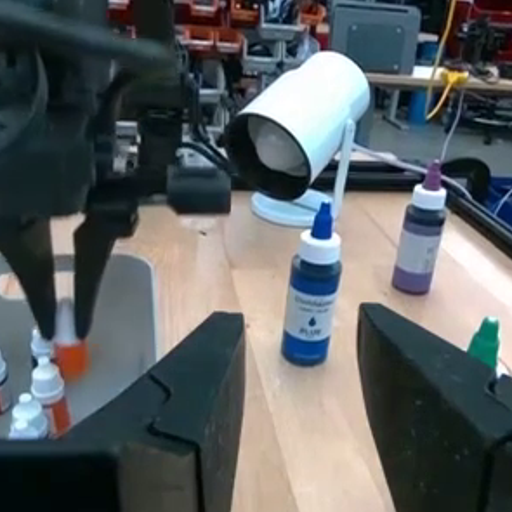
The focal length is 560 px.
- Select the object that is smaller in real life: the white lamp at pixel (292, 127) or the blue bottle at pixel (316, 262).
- The blue bottle.
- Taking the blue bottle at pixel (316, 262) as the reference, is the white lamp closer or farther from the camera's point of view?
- Farther.
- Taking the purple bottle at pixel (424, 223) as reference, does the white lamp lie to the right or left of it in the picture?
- Left.
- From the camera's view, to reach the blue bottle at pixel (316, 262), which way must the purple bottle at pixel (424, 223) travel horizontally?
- Left.
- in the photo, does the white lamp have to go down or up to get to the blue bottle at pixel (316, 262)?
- Down.
